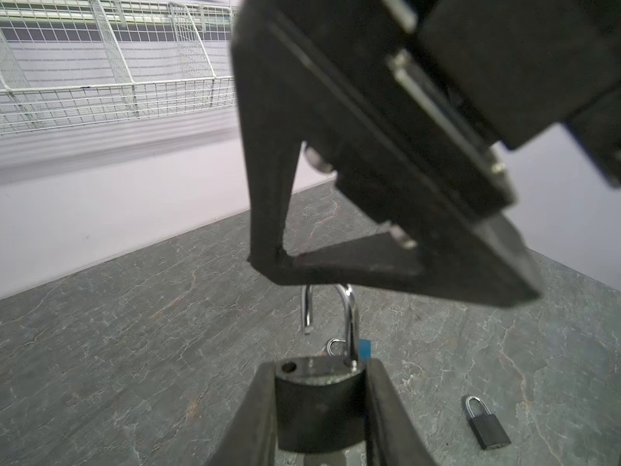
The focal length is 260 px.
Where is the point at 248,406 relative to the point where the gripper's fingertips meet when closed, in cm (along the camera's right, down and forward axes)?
(-1.8, -0.5, -2.2)

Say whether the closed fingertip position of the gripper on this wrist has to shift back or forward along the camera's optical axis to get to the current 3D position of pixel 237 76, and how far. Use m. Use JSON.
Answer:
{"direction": "back", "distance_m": 0.055}

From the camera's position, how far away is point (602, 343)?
1.296 feet

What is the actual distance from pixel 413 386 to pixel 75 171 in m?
0.65

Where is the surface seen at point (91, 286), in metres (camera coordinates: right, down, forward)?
(-0.397, 0.090, 0.484)

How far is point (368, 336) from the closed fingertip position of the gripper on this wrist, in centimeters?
33.7

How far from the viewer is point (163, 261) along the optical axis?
0.54 meters

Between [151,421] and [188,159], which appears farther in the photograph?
[188,159]

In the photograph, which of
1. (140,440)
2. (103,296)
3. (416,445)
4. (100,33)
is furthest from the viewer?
(103,296)

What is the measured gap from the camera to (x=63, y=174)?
1.548ft

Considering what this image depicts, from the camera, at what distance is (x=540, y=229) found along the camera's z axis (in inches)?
22.64

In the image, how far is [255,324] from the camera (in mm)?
421

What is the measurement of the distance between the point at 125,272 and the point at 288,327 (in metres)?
0.34

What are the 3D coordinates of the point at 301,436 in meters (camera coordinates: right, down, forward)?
(-0.003, 0.064, 0.089)

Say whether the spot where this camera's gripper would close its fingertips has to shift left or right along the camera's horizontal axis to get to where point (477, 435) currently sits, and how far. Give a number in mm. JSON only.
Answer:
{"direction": "right", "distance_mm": 193}

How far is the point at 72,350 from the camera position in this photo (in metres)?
0.39

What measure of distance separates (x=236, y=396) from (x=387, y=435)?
1.089ft

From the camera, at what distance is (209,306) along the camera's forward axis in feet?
1.47

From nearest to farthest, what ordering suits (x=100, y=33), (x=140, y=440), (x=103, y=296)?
(x=140, y=440)
(x=100, y=33)
(x=103, y=296)

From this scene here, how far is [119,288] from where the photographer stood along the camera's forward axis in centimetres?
47.9

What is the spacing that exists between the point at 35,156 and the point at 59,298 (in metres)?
0.23

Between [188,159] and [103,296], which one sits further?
[188,159]

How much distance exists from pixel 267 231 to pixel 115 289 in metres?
0.54

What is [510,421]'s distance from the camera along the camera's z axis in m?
0.32

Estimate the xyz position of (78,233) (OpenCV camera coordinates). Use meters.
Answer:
(-0.450, 0.002, 0.517)

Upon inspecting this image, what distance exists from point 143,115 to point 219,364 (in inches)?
14.26

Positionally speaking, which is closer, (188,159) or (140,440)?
(140,440)
